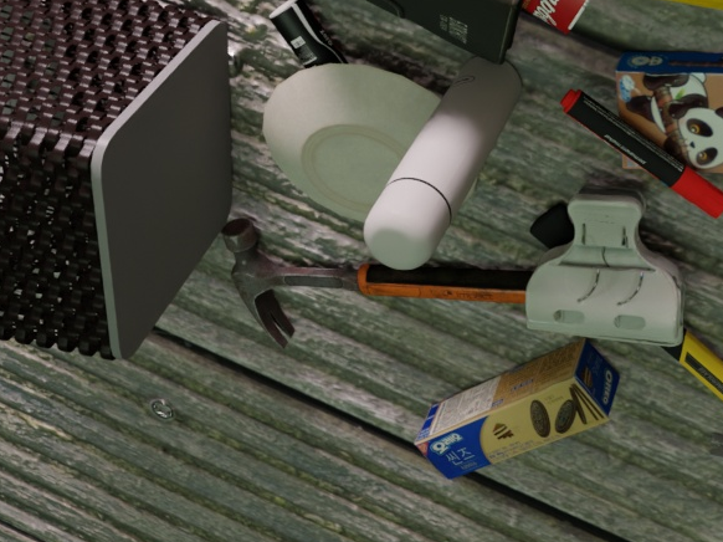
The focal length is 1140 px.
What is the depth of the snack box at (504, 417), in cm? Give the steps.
Edge pixels: (423, 454), (617, 370)
True size across the line of sight ~ 19.8 cm
Size in pixels = sqrt((617 - 423)**2 + (454 - 370)**2) = 211 px
Depth = focal length * true size / size in pixels = 1140 * 19.8 / 211 = 107.0 cm
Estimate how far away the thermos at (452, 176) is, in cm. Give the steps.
Edge pixels: (504, 62), (385, 265)
True size across the line of sight ~ 17.1 cm
Size in pixels = sqrt((504 - 385)**2 + (265 - 62)**2) = 235 px
Depth = focal length * true size / size in pixels = 1140 * 17.1 / 235 = 83.0 cm
